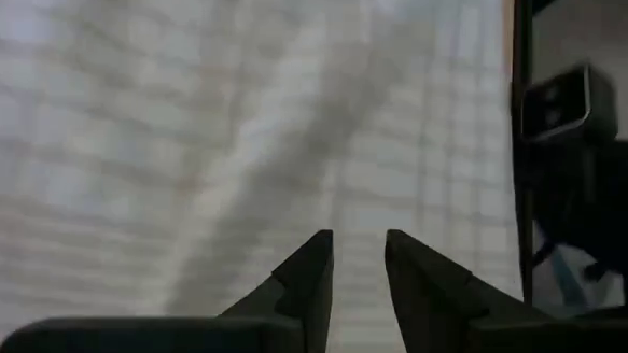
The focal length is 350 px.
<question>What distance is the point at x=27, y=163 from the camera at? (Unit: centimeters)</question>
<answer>14.4 cm.</answer>
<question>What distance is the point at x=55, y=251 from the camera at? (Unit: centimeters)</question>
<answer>13.9 cm.</answer>
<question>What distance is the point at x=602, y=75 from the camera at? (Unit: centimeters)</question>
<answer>20.3 cm.</answer>
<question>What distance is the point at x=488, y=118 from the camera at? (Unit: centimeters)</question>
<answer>24.1 cm.</answer>
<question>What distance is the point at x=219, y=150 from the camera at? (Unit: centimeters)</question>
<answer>17.1 cm.</answer>
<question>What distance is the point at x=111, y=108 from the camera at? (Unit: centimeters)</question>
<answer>16.1 cm.</answer>
